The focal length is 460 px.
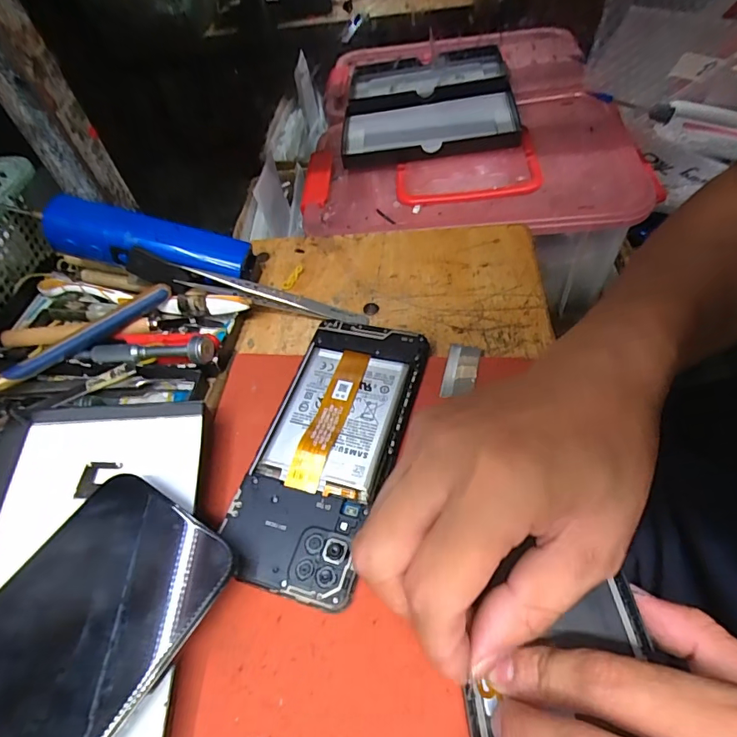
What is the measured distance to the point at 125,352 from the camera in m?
0.292

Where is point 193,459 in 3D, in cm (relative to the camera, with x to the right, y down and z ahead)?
(-9.4, 4.9, 24.9)

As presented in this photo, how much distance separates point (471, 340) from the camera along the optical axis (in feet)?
0.974

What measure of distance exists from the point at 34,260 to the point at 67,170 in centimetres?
10.2

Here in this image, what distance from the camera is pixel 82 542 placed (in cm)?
20.1

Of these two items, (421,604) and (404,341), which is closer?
(421,604)

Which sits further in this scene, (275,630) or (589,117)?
(589,117)

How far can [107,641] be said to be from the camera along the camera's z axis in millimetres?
182

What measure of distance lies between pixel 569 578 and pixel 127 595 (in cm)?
17.3

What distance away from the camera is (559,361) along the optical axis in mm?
196

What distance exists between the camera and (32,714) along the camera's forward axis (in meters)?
0.168

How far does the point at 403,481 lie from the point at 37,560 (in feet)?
0.528

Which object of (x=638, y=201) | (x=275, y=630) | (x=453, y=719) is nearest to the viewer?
(x=453, y=719)

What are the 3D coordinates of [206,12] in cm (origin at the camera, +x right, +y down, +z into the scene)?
(-21.6, -47.4, 62.0)

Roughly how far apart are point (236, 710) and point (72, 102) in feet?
1.120

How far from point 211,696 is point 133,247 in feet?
0.848

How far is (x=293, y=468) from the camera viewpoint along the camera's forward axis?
24.3 cm

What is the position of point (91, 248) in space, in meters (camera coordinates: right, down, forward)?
(-0.183, -0.079, 0.307)

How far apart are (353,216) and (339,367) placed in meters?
0.215

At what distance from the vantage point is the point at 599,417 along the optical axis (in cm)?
17.0

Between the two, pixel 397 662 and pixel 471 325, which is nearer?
pixel 397 662

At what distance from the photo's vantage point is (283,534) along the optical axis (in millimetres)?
224

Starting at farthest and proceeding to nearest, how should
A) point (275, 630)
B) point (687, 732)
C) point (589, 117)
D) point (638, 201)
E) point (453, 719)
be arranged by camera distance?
point (589, 117) > point (638, 201) > point (275, 630) > point (453, 719) > point (687, 732)
